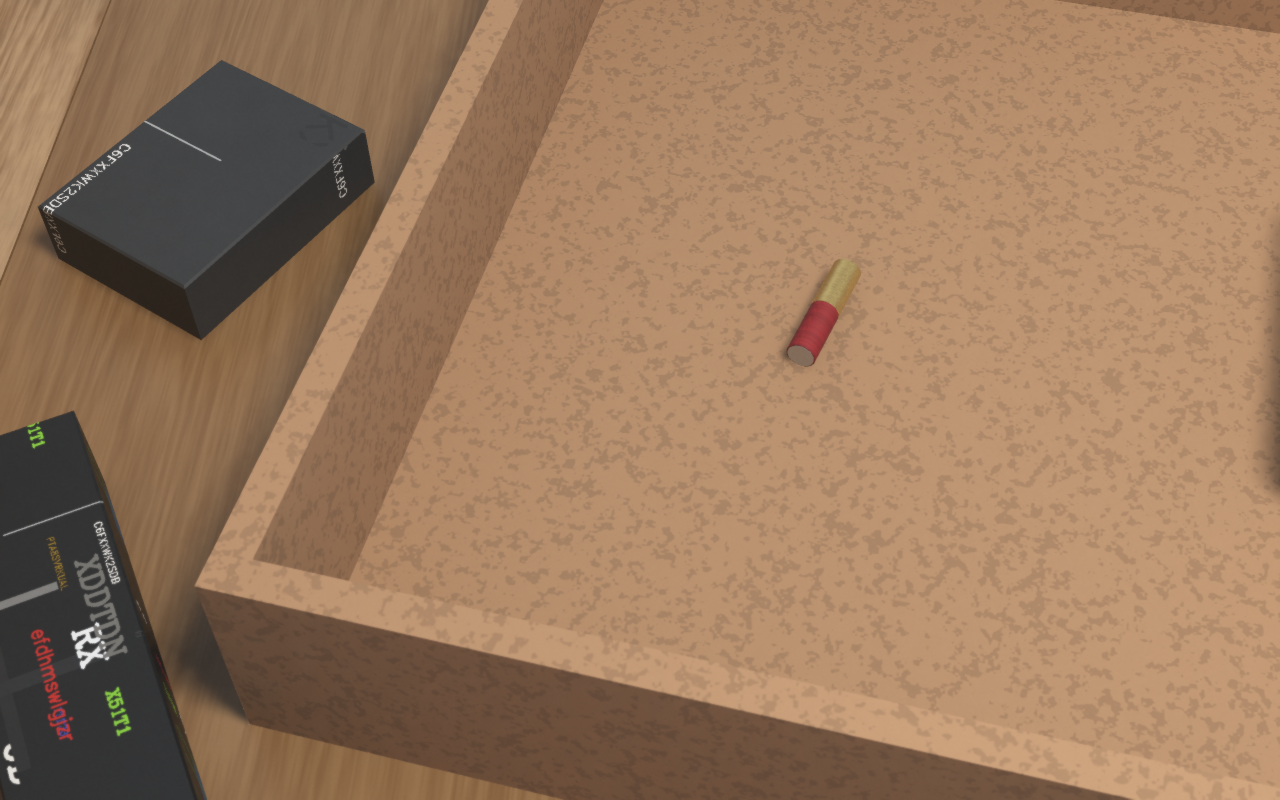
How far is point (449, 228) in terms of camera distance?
0.574 metres

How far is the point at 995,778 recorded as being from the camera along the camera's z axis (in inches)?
16.70

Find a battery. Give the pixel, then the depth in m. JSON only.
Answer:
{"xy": [823, 312], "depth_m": 0.595}

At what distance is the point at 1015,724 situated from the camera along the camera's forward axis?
0.508 meters

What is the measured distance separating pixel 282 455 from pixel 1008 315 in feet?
0.860

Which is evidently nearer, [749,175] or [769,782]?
[769,782]

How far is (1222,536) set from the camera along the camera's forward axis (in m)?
0.547

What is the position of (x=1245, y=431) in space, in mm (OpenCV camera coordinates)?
(199, 10, 573)

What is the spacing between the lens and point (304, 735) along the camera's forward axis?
0.512m

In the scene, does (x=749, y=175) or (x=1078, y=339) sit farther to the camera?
(x=749, y=175)

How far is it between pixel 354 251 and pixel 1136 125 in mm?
299

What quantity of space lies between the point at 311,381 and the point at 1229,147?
36.4 cm

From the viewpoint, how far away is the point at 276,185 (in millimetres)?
618

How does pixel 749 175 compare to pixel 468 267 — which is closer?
pixel 468 267

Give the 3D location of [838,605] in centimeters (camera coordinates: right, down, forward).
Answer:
(6.1, 6.3, 53.4)

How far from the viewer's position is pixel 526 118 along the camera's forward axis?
0.640 meters

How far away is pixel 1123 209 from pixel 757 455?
177 mm

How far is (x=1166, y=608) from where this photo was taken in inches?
20.92
